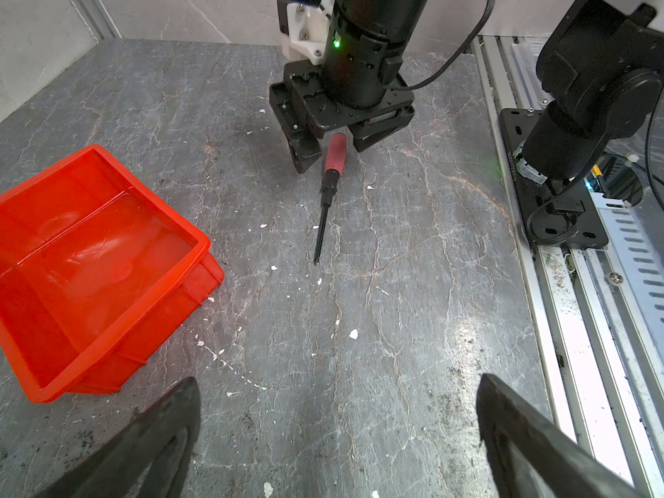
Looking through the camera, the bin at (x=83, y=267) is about 0.290 metres away.
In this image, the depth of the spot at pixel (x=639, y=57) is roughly 0.181 metres.
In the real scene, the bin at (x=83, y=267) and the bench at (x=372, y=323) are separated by 0.294 metres, point to point.
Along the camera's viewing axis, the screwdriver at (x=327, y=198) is 0.296 metres out.
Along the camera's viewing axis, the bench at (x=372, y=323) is 0.244 metres out.
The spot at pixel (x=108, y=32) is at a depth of 0.555 metres.
